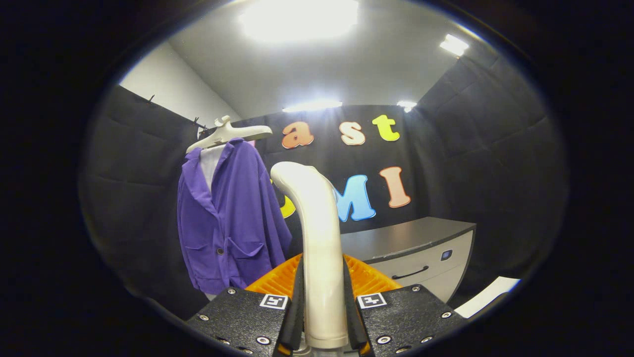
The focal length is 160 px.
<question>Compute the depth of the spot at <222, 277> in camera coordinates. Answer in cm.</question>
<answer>30.9 centimetres</answer>
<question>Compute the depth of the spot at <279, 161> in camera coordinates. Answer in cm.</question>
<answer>103.1 centimetres</answer>
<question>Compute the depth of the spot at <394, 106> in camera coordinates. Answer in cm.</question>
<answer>105.0 centimetres</answer>
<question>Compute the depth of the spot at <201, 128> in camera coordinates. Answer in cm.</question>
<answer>104.8 centimetres</answer>
